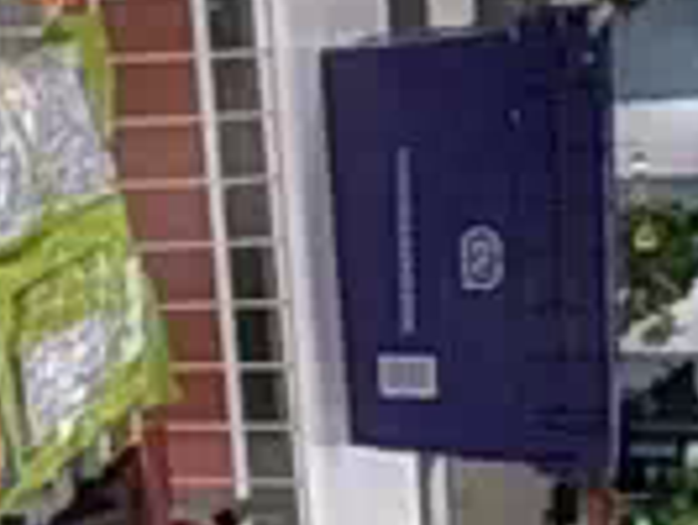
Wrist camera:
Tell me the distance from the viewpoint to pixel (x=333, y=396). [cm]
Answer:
134.9 centimeters
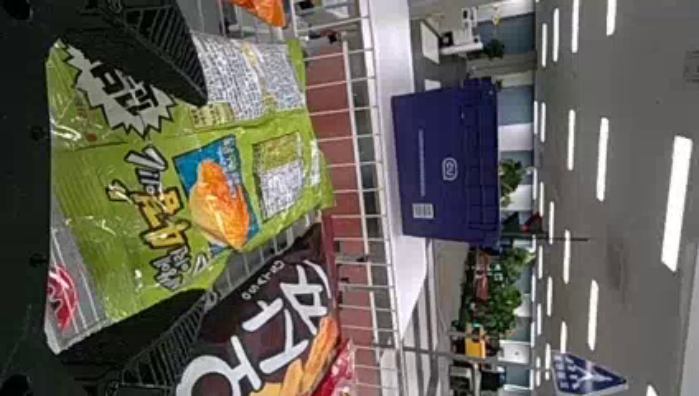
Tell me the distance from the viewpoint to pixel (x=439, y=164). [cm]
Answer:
115.1 centimeters
